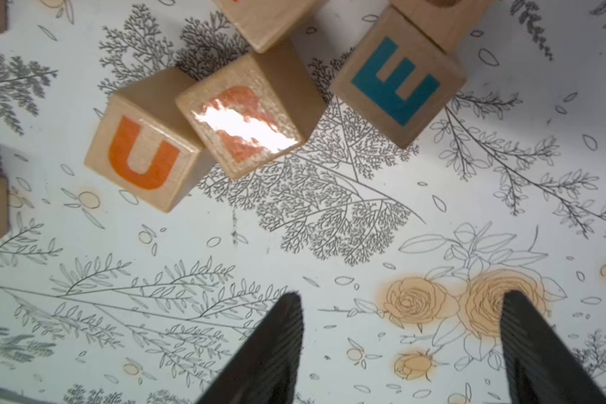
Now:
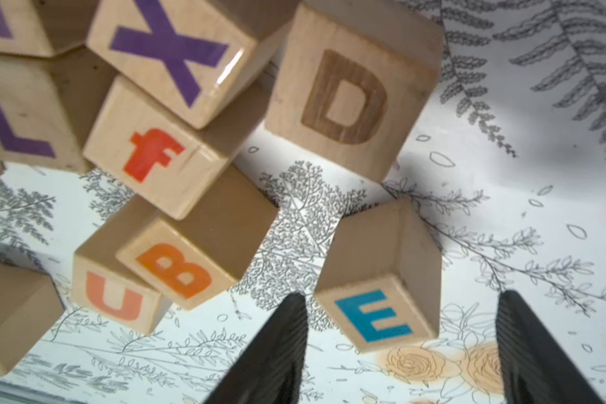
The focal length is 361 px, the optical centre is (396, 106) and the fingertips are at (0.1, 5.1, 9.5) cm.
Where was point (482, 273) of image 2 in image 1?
[501, 186]
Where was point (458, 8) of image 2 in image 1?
out of view
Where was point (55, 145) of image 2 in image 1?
out of view
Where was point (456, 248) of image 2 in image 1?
[483, 157]
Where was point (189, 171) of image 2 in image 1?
out of view
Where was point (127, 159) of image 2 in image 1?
out of view
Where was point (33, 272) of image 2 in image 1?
out of view
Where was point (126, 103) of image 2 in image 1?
out of view
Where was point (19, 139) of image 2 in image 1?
out of view
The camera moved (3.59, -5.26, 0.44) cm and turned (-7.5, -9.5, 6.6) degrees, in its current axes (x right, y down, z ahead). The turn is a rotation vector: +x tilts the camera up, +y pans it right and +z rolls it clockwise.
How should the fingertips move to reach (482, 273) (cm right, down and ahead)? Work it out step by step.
In image 1: (501, 186)
Lens distortion: small
Corrected for the turn = (501, 186) rotated by (7.5, 9.5, -6.6) degrees = (574, 125)
Disparity in y = 125 - 273 = -148 px
Pixels from centre = 125 - 106 = 19 px
Depth = (focal length * move down - pixels from centre * move ahead) / disparity = (361 * (-5.26) - 19 * 0.44) / (-148) = (-1898.86 - 8.36) / (-148) = -1907.22 / (-148) = 12.9 cm
Right of the camera ≈ 3.1 cm
Down from the camera ≈ 5.6 cm
From the fingertips = (right, down, depth) - fingertips = (3.1, 5.6, 12.9) - (0.1, 5.1, 9.5) = (3.0, 0.5, 3.4) cm
If I closed now, would that point be between the fingertips? no
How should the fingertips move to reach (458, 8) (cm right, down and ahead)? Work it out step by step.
In image 1: out of view, so can't triangulate
Depth by eye ≈ 9.2 cm
Right of the camera ≈ 1.6 cm
Down from the camera ≈ -2.3 cm
From the fingertips = (right, down, depth) - fingertips = (1.6, -2.3, 9.2) - (0.1, 5.1, 9.5) = (1.5, -7.4, -0.3) cm
If I closed now, would that point be between the fingertips? no
